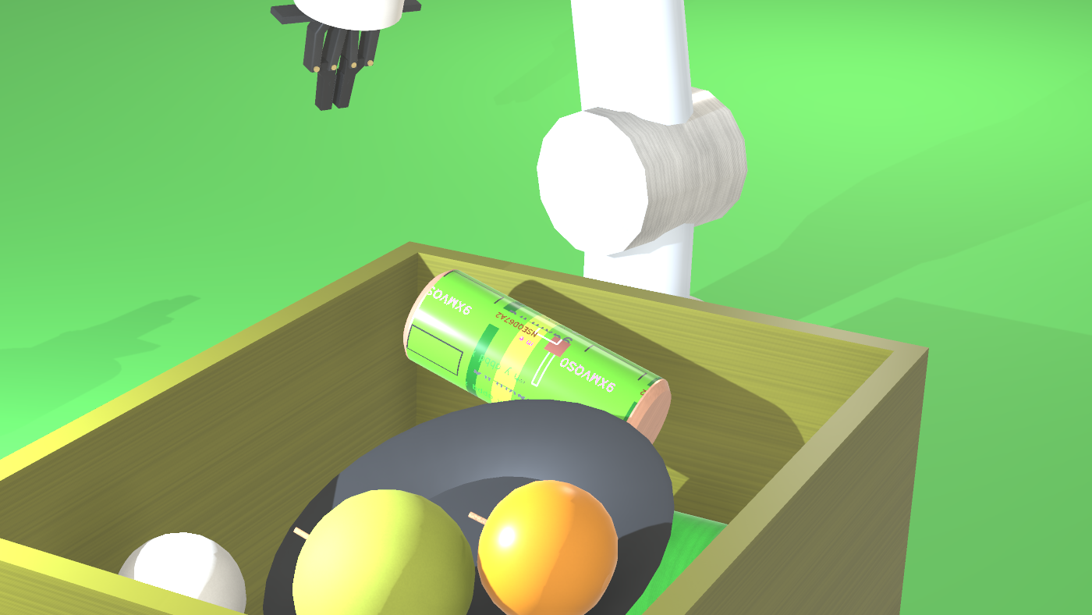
Judging by depth only, is pixel (x=118, y=320) nearer to the viewer than the can at pixel (x=525, y=354)?
(a) No
(b) Yes
-> a
Depth of pixel (x=1012, y=611) from the viewer?
(a) 107.5 cm
(b) 51.9 cm
-> a
What depth does the camera see pixel (x=16, y=441) at?
(a) 308.9 cm
(b) 195.4 cm
(c) 488.5 cm
(d) 123.6 cm
-> d
Pixel (x=356, y=613) is it farther from camera than pixel (x=18, y=324)?
(a) Yes
(b) No
-> b
How far is it from the can at pixel (x=525, y=354) over to pixel (x=18, y=324)?
(a) 35.2 cm
(b) 57.8 cm
-> b
What is the true 3D distance from pixel (x=1012, y=611) to pixel (x=16, y=441)?
(a) 17.3 cm
(b) 61.6 cm
(c) 32.7 cm
(d) 116.1 cm
-> b
How far is pixel (x=717, y=477) from me, looking through this camera?
(a) 50.2 cm
(b) 11.7 cm
(c) 24.3 cm
(d) 103.8 cm
-> d
So how far away from us is pixel (x=269, y=432) in this picture?
(a) 62.2 cm
(b) 98.1 cm
(c) 154.7 cm
(d) 39.4 cm
-> b
